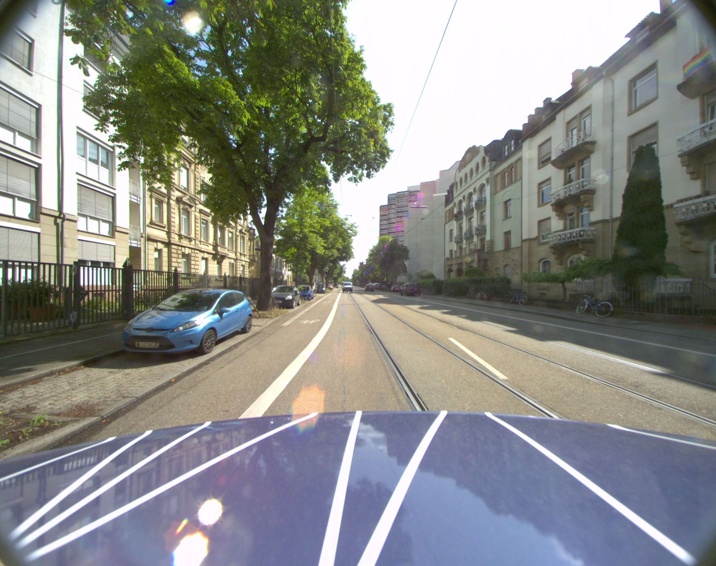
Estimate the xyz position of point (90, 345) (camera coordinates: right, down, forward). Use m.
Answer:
(-6.83, 1.52, 6.39)

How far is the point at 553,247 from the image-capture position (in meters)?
20.2

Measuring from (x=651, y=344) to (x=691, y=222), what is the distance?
10.2 meters

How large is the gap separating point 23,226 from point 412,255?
69629 mm

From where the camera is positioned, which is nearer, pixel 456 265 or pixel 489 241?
pixel 489 241

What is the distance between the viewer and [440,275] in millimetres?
51159

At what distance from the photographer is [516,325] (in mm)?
9982

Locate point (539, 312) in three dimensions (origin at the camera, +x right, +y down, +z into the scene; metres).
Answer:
(9.92, 1.46, 13.81)

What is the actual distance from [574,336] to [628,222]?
283 inches

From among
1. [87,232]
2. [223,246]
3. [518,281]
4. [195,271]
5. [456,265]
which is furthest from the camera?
[456,265]

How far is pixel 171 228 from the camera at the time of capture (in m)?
20.0

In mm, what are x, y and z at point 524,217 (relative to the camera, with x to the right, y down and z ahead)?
(16394, -6767, 24983)

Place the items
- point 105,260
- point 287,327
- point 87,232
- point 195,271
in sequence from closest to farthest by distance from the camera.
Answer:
point 287,327
point 87,232
point 105,260
point 195,271

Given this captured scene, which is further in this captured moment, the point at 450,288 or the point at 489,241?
the point at 489,241

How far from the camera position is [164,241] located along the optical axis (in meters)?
19.3

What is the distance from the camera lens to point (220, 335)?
6.49 m

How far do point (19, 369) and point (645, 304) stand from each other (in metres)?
19.7

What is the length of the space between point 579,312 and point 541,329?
5.72 m

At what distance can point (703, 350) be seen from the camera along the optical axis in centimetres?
647

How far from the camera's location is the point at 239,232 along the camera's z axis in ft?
109

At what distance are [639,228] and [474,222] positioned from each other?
24.3 meters

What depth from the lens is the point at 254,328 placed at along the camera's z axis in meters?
9.75

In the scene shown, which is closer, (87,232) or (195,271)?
(87,232)
